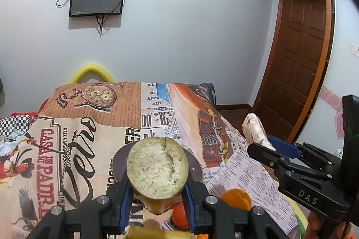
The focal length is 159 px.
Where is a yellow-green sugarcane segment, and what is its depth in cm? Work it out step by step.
Pixel: (157, 168)
Opposite edges: (127, 175), (188, 175)
Span in the image = 188 - 127 = 61 px
True span ≈ 3.5 cm
Depth = focal length · true span / span in the image = 159 · 3.5 / 61 = 9.1 cm
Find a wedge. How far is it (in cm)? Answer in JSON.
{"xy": [255, 128], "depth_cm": 16.5}
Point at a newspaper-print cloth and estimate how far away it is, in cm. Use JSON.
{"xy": [96, 128], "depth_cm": 41.5}
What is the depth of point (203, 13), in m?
1.14
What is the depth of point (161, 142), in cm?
9.9
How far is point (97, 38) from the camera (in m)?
1.02
